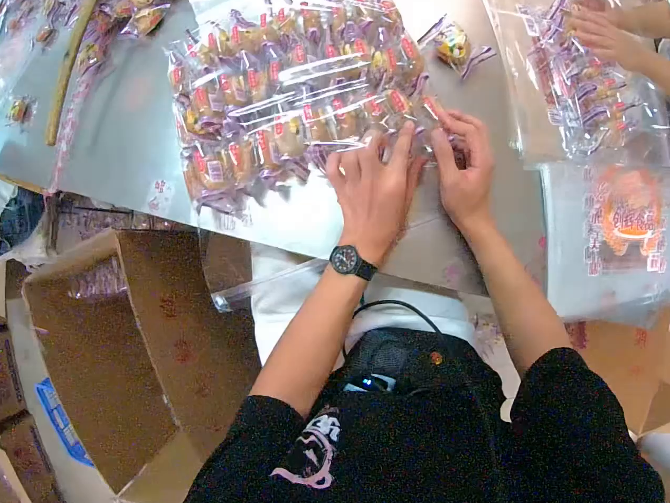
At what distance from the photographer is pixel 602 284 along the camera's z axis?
39.4 centimetres

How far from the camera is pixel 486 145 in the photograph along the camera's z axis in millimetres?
340

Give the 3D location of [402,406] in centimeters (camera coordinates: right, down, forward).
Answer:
(9.0, 20.8, 39.4)

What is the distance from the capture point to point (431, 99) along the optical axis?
34.4 centimetres

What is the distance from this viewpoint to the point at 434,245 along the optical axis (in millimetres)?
412

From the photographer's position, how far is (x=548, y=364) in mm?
296

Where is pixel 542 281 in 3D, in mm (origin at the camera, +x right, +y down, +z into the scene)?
(306, 47, 407)

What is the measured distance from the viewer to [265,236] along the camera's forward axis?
43.2 cm

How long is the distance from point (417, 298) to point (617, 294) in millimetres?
368

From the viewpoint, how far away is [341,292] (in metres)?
0.361

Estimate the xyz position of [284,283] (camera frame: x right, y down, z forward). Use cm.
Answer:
(-8.3, 5.3, 53.2)

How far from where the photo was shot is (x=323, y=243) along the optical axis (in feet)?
1.489

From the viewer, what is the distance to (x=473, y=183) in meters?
0.345
